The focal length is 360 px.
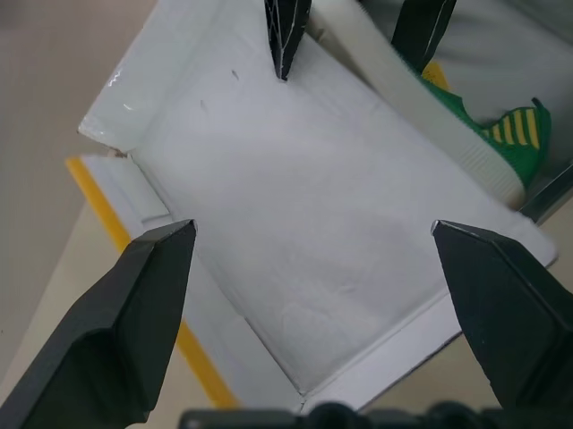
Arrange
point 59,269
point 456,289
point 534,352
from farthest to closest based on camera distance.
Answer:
point 59,269 → point 456,289 → point 534,352

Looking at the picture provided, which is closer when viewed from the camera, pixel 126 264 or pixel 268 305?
pixel 126 264

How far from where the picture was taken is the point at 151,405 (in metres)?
0.069

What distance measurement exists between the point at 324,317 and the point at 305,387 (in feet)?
0.134

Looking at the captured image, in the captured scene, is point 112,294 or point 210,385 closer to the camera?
point 112,294

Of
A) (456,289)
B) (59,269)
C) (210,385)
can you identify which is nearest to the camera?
(456,289)

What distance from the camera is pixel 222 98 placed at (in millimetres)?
207

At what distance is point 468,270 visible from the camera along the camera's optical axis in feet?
0.276

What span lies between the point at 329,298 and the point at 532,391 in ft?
0.381

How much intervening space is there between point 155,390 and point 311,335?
12.1 centimetres

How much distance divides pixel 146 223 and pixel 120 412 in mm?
155

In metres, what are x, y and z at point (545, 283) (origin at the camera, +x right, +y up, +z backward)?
(0.048, -0.013, -0.065)

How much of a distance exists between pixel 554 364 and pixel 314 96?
0.506 feet

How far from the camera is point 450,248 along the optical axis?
0.306 ft

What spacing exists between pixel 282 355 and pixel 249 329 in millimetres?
23

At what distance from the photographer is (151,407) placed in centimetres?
6.9

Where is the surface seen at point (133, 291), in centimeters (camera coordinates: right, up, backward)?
(-2.8, -1.4, -6.3)

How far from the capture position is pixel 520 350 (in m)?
0.066

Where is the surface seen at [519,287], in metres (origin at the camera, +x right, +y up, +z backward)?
(0.044, -0.013, -0.066)

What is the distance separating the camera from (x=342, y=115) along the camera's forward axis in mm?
177

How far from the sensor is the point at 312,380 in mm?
184

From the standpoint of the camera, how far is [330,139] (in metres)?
0.178

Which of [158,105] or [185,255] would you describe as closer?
[185,255]
